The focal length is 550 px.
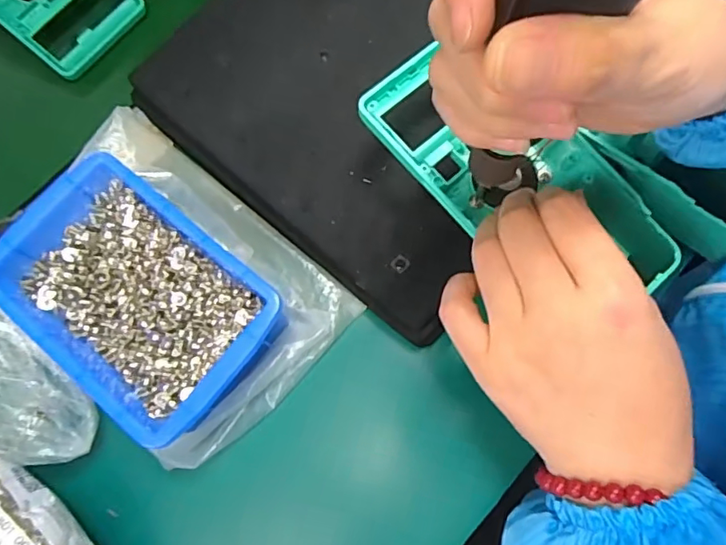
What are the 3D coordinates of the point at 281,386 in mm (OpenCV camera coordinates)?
(-47, 66, 319)

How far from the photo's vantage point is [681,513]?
20.4 cm

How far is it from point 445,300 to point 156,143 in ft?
0.761

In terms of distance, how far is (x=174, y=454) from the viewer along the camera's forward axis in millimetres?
291

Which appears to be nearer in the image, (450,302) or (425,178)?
(450,302)

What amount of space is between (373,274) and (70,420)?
0.181 meters

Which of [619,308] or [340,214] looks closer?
[619,308]

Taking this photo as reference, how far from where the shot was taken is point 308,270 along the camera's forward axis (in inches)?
12.86

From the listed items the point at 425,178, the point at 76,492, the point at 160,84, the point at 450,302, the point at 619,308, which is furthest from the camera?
the point at 160,84

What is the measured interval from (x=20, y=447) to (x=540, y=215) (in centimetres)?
28.6

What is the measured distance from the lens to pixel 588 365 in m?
0.211

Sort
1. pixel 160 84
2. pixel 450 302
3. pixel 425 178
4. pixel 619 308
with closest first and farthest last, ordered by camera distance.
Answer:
1. pixel 619 308
2. pixel 450 302
3. pixel 425 178
4. pixel 160 84

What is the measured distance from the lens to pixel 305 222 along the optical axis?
31.8 centimetres

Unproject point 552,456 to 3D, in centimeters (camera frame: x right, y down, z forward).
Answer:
(8.2, 8.0, 23.2)

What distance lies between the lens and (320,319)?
0.317 m

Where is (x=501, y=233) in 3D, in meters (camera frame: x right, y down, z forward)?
(0.060, -0.017, 0.234)

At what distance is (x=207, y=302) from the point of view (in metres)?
0.319

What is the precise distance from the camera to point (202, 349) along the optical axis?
11.97 inches

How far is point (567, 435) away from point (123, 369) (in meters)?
0.234

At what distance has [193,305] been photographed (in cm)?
31.9

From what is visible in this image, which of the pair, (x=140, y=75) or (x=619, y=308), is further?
(x=140, y=75)

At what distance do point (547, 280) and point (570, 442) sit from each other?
70 mm

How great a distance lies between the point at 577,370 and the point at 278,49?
26.4 centimetres
